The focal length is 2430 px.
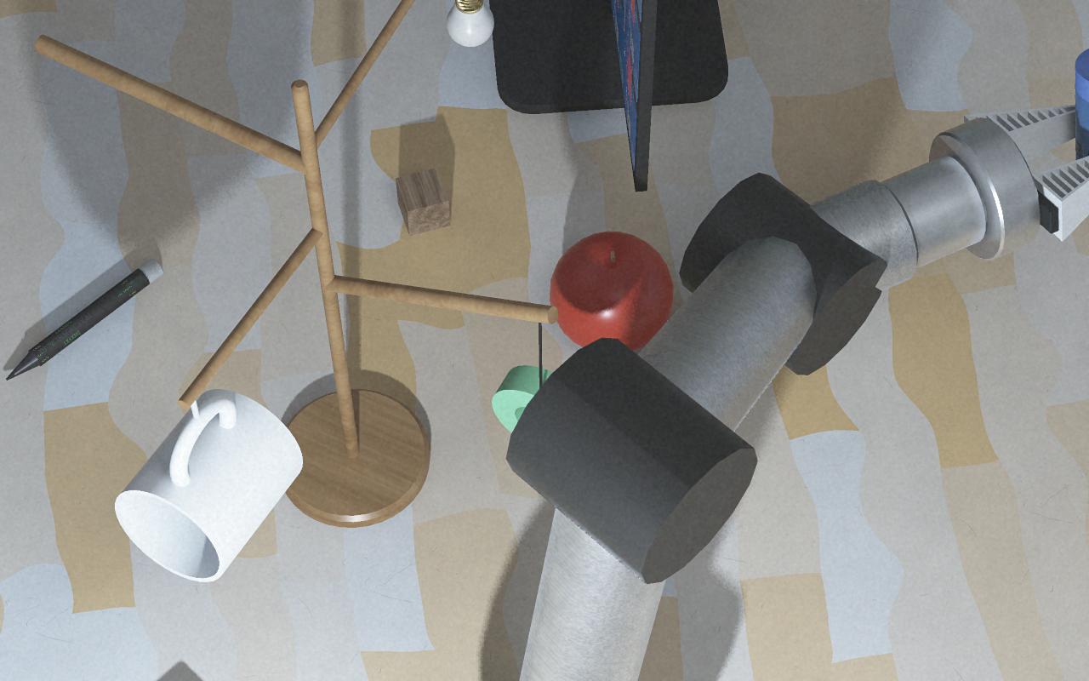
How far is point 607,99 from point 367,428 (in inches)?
12.69

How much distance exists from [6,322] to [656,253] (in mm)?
451

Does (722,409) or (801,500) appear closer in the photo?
(722,409)

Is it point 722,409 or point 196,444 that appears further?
point 196,444

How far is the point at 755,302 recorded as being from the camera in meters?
1.275

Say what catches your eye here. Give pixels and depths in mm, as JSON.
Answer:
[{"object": "cube", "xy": [423, 202], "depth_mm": 1689}, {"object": "marker", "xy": [89, 317], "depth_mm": 1661}]

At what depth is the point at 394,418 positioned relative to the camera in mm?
1615

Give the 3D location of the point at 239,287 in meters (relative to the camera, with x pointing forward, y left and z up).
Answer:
(1.688, 0.212, 0.037)

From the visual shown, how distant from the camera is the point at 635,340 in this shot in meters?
1.615

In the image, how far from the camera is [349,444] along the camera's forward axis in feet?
5.198

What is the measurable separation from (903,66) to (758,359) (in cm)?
60.6

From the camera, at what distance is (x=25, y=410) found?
1.636 meters

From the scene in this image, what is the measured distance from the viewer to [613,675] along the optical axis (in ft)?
4.096

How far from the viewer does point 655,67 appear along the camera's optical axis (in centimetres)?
177.7

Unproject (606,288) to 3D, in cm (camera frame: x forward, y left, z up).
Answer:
(159.8, -4.1, 3.4)

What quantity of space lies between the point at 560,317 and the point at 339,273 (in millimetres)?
173

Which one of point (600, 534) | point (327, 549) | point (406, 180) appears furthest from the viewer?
point (406, 180)

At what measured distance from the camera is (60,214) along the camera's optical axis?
1.722 meters
